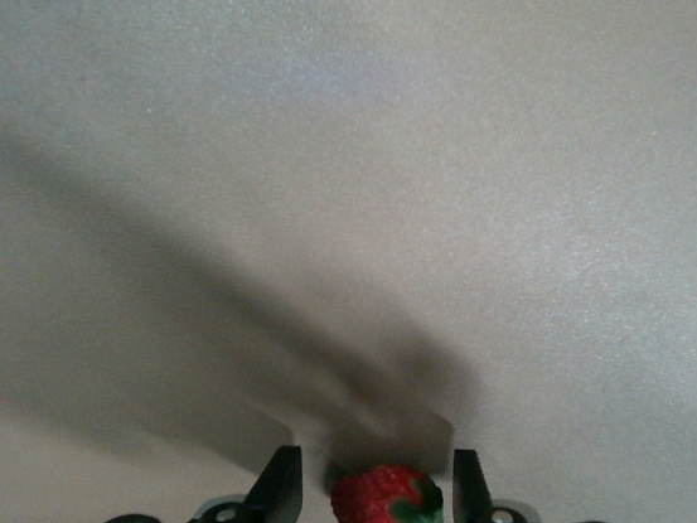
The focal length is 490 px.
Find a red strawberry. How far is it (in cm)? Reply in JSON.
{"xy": [385, 517], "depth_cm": 13.5}
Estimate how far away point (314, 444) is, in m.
0.156
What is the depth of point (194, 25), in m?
0.121
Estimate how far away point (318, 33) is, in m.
0.122
